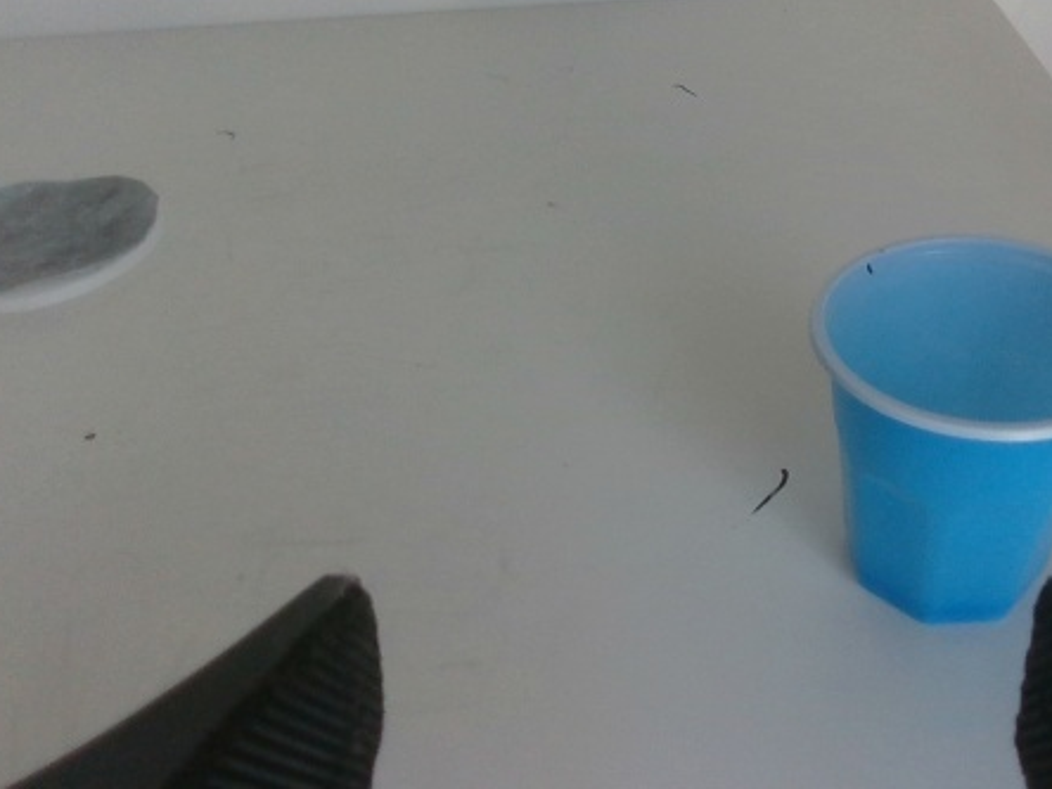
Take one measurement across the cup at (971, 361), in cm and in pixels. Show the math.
Actual size ≈ 8.8 cm
Edges: (855, 564), (1038, 246)
Size in pixels = sqrt((1038 - 855)^2 + (564 - 246)^2) = 367 px
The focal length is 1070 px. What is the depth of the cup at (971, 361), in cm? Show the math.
Distance = focal length * actual size / size in pixels = 1070 * 8.8 / 367 = 25.7 cm
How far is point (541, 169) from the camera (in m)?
0.455
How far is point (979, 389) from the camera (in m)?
0.270
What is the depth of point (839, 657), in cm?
25.7
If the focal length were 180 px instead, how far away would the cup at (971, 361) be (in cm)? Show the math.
Distance = focal length * actual size / size in pixels = 180 * 8.8 / 367 = 4.3 cm
